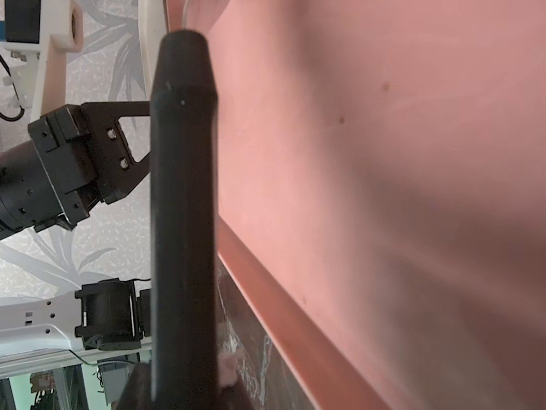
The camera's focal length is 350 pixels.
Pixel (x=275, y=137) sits 13.5 centimeters from the camera.
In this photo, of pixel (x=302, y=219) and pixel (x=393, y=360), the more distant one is pixel (x=302, y=219).
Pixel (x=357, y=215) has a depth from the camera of 9.7 centimeters.
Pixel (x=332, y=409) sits 10.5 centimeters from the camera.
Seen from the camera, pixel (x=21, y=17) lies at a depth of 19.2 centimeters.
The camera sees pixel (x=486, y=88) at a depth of 6.1 centimeters.
